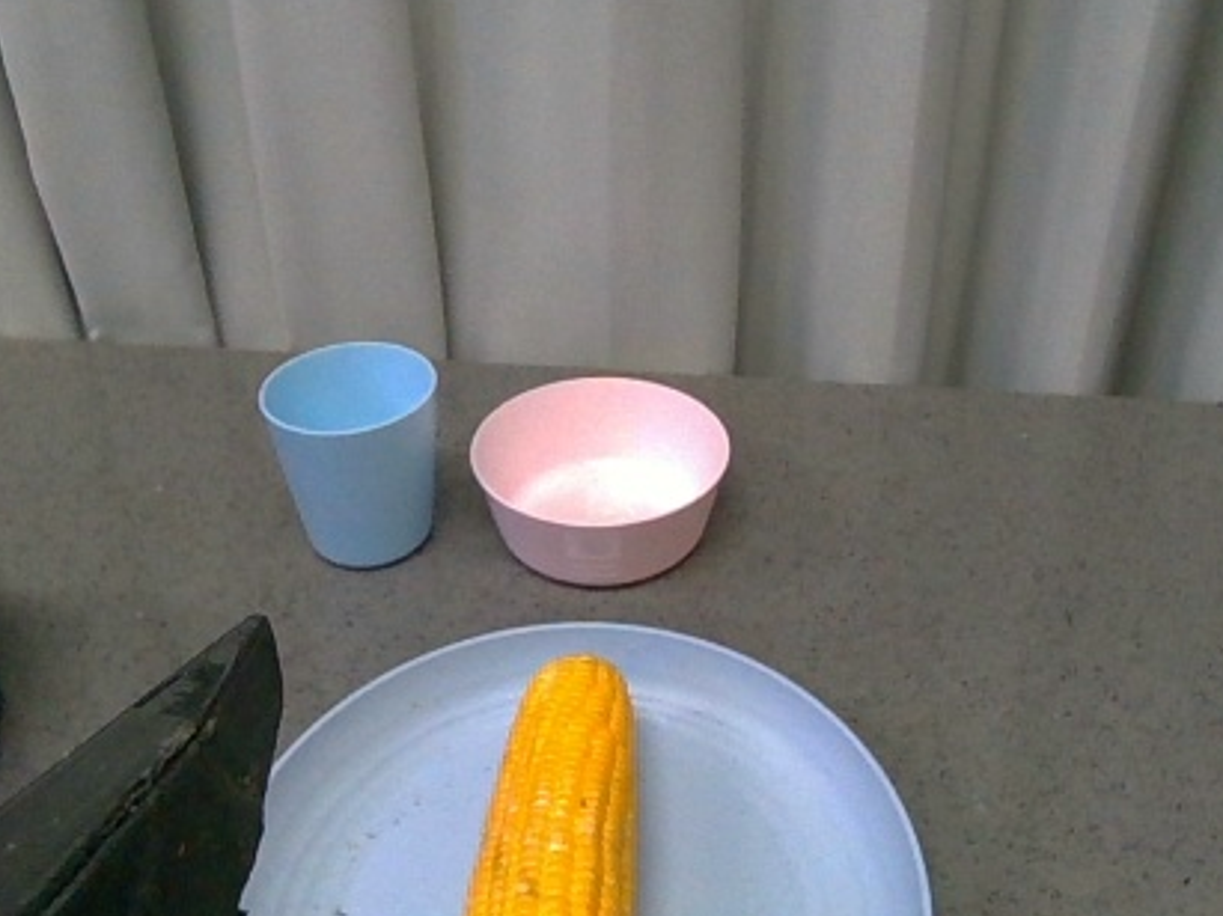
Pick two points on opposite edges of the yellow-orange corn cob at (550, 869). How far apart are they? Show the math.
Actual size ≈ 4.7 cm
Edge pixels: (477, 863), (634, 876)
Size in the image = √((634 - 477)² + (876 - 863)²) = 158 px
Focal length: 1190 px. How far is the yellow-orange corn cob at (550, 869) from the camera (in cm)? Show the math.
Distance from the camera = focal length × actual size / size in the image = 1190 × 4.7 / 158 = 35.4 cm
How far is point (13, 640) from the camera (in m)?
0.510
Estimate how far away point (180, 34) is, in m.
0.646
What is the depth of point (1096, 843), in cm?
41.7
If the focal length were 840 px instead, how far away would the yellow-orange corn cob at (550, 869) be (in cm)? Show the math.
Distance from the camera = focal length × actual size / size in the image = 840 × 4.7 / 158 = 25.0 cm
